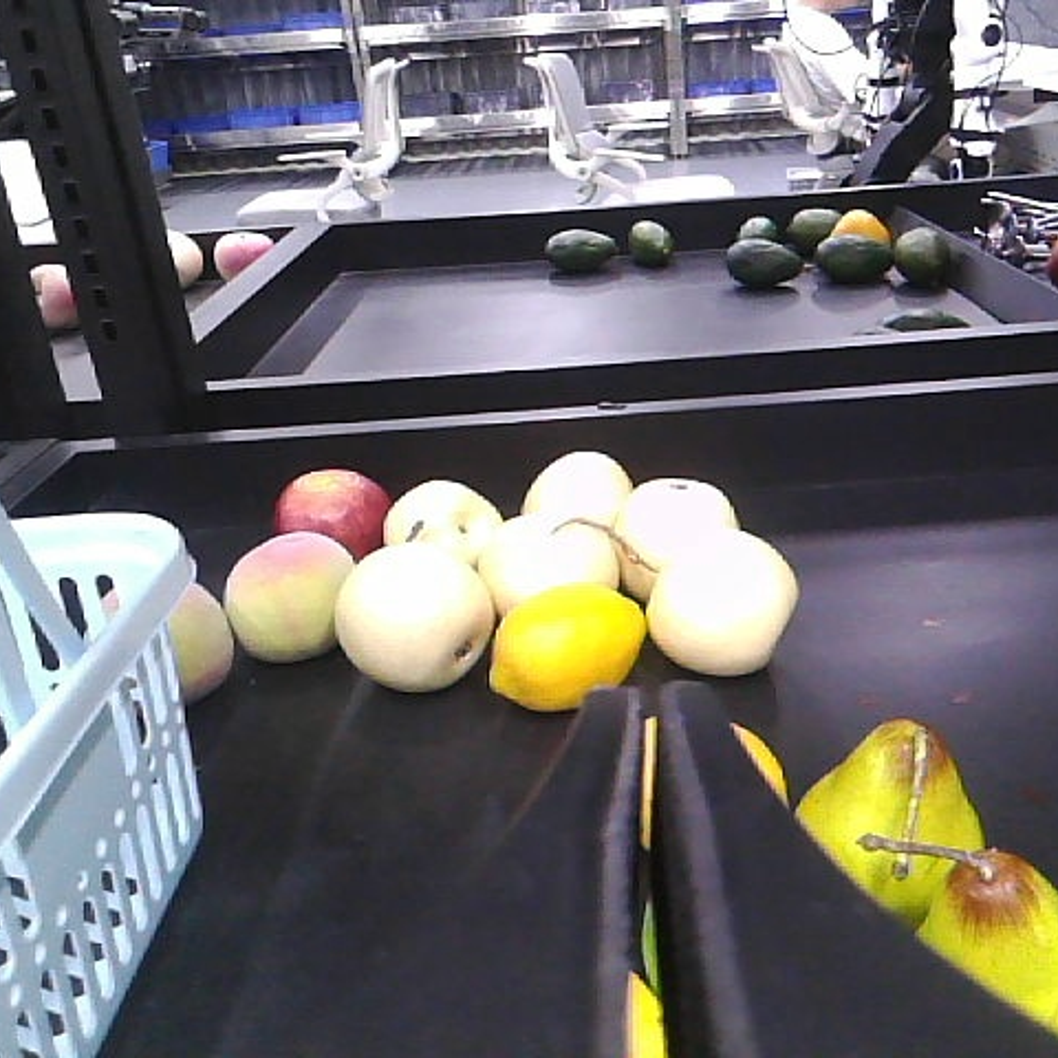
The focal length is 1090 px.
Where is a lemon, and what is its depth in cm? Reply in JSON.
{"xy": [569, 640], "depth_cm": 57.5}
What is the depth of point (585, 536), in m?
0.652
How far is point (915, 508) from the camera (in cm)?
79.9
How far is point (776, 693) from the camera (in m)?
0.599
